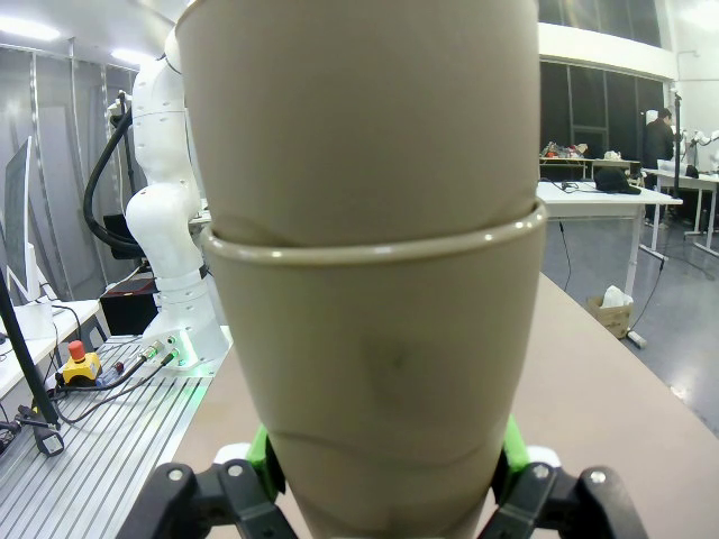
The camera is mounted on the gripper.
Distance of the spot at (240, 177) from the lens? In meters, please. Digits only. 0.061
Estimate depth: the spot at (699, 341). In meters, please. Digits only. 1.897
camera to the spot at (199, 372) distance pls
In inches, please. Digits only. 31.7
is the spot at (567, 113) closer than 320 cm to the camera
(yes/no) no
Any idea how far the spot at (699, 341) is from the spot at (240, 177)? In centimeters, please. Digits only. 288.0
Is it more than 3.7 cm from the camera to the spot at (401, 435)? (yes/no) yes
